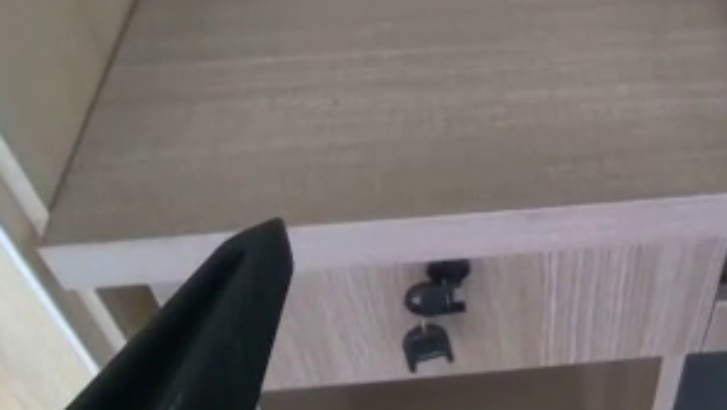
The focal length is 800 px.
Prompt: Tell me the distance from the viewpoint to the spot at pixel (47,23).
Response: 40.8 cm.

Prompt: Measure how far the spot at pixel (142,367) and the spot at pixel (462,257) are from each other.
Response: 27.2 cm.

Prompt: What's the distance to the spot at pixel (308,318) from the camera position?
Response: 42.0 cm.

Prompt: What's the z-distance of the spot at pixel (142,367) from the camera?
Response: 10.2 cm.

Prompt: What depth would a depth sensor at the camera report for the spot at pixel (462,257)?
Response: 36.4 cm.

Prompt: Give me the depth of the spot at pixel (552,355).
Response: 44.2 cm.

Prompt: Give me the depth of the spot at pixel (579,276).
Response: 39.6 cm.

Prompt: how far is the spot at pixel (186,250) from the spot at pixel (552,355) in real life
Response: 20.9 cm.

